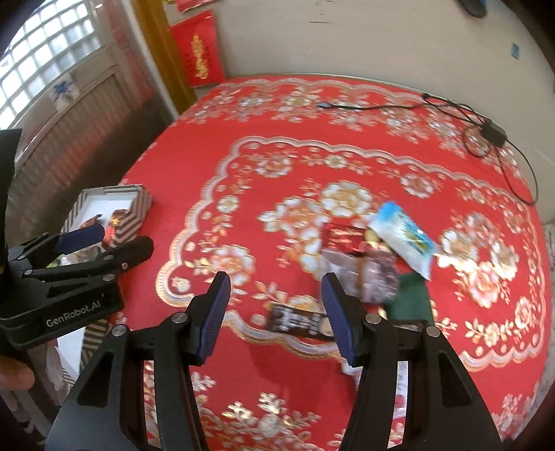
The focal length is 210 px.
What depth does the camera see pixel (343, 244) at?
8.0 in.

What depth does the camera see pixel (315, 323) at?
6.6 in.

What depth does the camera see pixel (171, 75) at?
19.7 in.

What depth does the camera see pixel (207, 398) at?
5.8 in.

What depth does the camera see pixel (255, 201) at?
10.1 in.

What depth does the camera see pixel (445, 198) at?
8.5 in.

